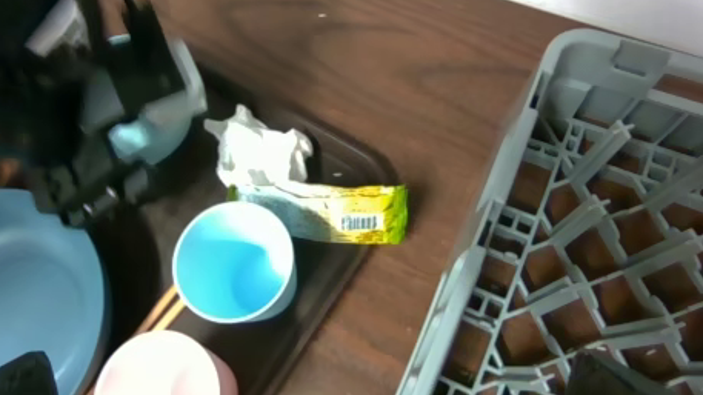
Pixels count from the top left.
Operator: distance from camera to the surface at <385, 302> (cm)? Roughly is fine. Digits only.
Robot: 38
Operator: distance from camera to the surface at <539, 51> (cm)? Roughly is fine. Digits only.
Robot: 45
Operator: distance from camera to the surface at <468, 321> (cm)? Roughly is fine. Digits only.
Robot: 36
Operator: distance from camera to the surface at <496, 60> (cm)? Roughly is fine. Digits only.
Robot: 45
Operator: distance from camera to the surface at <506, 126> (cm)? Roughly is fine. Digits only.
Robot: 41
